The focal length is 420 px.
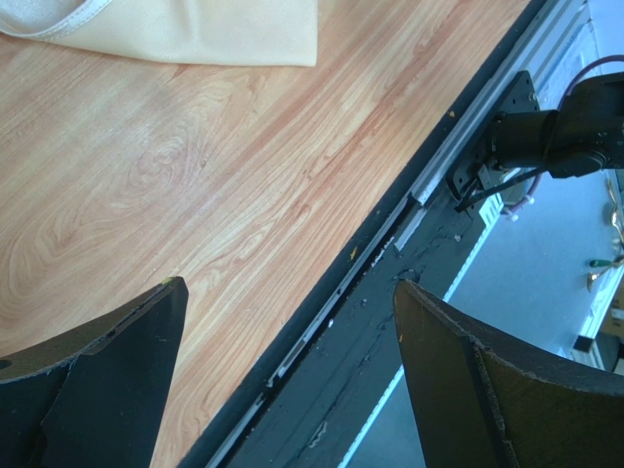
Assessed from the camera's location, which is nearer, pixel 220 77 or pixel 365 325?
pixel 220 77

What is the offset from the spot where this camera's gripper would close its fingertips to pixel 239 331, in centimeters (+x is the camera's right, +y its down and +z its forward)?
(-4.9, 5.6, 17.8)

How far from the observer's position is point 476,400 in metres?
0.08

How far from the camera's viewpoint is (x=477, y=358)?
0.09 meters

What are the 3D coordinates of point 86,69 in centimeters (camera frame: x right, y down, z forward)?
(-13.2, -9.6, 23.9)

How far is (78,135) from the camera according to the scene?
0.24 metres

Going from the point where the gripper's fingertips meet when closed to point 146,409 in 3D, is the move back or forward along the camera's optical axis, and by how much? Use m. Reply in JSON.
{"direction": "back", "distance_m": 0.042}

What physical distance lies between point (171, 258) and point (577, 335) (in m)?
0.77

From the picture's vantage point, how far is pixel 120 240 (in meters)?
0.26

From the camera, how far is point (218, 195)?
11.91 inches

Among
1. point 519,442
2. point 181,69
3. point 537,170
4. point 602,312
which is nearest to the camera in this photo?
point 519,442

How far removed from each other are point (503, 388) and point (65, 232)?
247 millimetres

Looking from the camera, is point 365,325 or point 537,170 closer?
point 365,325

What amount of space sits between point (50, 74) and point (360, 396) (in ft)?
1.21

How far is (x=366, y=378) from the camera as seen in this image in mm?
419

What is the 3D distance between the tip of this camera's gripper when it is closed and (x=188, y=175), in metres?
0.17

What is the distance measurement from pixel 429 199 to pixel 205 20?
283 mm

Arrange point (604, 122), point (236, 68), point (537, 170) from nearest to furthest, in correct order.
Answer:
point (236, 68) → point (604, 122) → point (537, 170)

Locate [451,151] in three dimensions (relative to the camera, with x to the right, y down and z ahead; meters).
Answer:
(0.150, -0.089, 0.466)

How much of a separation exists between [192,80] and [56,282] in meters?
0.15

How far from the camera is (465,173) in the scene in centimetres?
47.9

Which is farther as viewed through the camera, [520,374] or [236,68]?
[236,68]

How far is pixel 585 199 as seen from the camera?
717 millimetres

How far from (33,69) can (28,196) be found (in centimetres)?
7.0

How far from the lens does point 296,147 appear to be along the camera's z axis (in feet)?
1.12

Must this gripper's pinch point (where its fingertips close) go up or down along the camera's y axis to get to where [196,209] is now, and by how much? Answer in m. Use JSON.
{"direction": "up", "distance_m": 0.037}

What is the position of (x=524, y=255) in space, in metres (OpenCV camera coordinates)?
(0.295, 0.031, 0.602)
